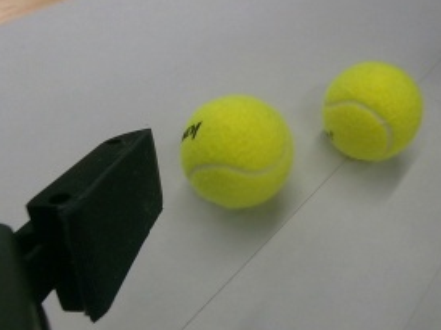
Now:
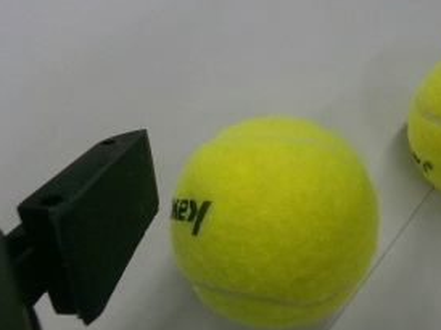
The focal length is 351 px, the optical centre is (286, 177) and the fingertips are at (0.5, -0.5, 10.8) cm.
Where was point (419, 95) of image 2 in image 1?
[328, 97]
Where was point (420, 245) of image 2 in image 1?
[336, 190]
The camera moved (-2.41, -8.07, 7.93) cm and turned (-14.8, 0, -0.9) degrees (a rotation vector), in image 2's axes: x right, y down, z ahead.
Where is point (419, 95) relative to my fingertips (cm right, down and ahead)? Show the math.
Match in image 1: (328, 97)
Lens distortion: small
With the camera's turn undone = (328, 97) rotated by (14.8, 0, 0.9) degrees = (334, -6)
Disparity in y = -6 - 95 = -101 px
Pixels from centre = -6 - 177 = -183 px
Depth = (focal length × move down - pixels from centre × move ahead) / disparity = (351 × (-8.07) - (-183) × 7.93) / (-101) = (-2832.57 - (-1451.19)) / (-101) = -1381.38 / (-101) = 13.7 cm
Right of the camera = (x - centre x) × depth / focal length = (419 - 286) × 13.7 / 351 = 5.2 cm
Down from the camera = (y - centre y) × depth / focal length = (95 - 177) × 13.7 / 351 = -3.2 cm
From the fingertips = (right, down, depth) - fingertips = (5.2, -3.2, 13.7) - (0.5, -0.5, 10.8) = (4.7, -2.7, 2.9) cm
Between the fingers? no
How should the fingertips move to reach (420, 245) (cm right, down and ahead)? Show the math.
Match in image 1: (336, 190)
Lens distortion: small
With the camera's turn undone = (336, 190) rotated by (14.8, 0, 0.9) degrees = (338, 99)
Disparity in y = 99 - 245 = -146 px
Pixels from centre = 99 - 177 = -78 px
Depth = (focal length × move down - pixels from centre × move ahead) / disparity = (351 × (-8.07) - (-78) × 7.93) / (-146) = (-2832.57 - (-618.54)) / (-146) = -2214.03 / (-146) = 15.2 cm
Right of the camera = (x - centre x) × depth / focal length = (420 - 286) × 15.2 / 351 = 5.8 cm
Down from the camera = (y - centre y) × depth / focal length = (245 - 177) × 15.2 / 351 = 2.9 cm
From the fingertips = (right, down, depth) - fingertips = (5.8, 2.9, 15.2) - (0.5, -0.5, 10.8) = (5.3, 3.4, 4.4) cm
Between the fingers? no
